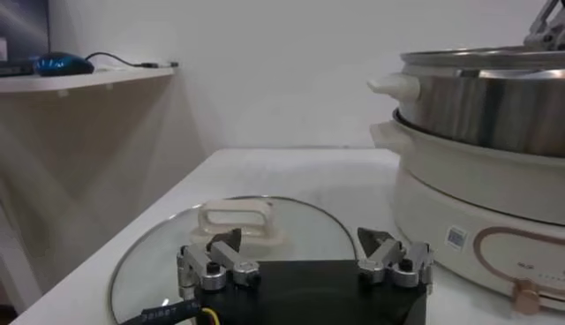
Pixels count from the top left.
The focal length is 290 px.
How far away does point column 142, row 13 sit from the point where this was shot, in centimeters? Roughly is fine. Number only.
68
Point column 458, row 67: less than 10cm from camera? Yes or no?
no
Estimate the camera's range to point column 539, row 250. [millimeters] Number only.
239
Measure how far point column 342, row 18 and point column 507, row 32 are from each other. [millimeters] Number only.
330
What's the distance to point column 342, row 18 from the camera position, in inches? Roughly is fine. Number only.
24
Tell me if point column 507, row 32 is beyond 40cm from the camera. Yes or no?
yes
